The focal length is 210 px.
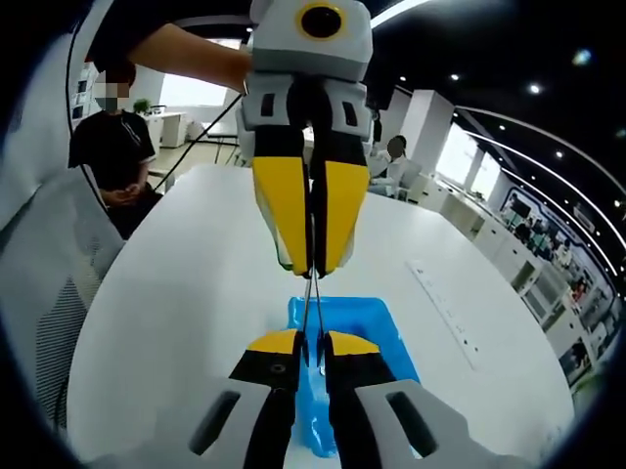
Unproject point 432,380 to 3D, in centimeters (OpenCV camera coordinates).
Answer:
(16.7, 19.9, 20.6)

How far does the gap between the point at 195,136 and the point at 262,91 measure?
4.777 metres

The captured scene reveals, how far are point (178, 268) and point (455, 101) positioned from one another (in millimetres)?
4849

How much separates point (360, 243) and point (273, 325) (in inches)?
11.38

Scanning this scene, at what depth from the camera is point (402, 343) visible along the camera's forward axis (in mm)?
196

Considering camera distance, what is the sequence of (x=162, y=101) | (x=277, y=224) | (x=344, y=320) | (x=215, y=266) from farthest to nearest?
(x=162, y=101), (x=215, y=266), (x=344, y=320), (x=277, y=224)

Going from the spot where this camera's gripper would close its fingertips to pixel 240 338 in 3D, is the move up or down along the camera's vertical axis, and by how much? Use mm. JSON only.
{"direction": "down", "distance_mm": 51}

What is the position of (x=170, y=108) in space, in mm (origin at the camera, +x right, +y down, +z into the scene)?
(-3107, -2832, 3007)

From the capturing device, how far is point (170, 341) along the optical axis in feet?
0.552

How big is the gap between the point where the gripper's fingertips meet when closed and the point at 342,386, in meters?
0.065

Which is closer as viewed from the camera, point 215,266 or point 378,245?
point 215,266

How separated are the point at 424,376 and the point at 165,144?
4.582m

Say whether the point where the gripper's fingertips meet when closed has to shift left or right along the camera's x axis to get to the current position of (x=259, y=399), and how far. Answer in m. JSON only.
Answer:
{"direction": "left", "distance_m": 0.021}

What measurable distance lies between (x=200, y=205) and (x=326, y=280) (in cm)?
31.6

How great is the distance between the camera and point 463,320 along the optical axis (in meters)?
0.324

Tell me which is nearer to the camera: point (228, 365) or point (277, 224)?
point (277, 224)

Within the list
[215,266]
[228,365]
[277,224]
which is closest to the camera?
[277,224]

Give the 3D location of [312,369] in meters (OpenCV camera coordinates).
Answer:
(-0.002, 0.144, 0.198)

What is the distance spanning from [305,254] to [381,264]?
363 mm

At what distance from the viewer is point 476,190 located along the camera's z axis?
4.347 meters

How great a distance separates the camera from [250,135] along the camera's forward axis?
0.288 feet

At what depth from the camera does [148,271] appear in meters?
0.228

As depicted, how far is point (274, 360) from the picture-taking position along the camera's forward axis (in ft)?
0.243

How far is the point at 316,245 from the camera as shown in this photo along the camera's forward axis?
0.298 ft

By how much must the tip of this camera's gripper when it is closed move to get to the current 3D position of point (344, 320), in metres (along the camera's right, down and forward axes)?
(0.036, 0.045, 0.130)

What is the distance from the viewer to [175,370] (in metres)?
0.144

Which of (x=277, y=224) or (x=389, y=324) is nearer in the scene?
(x=277, y=224)
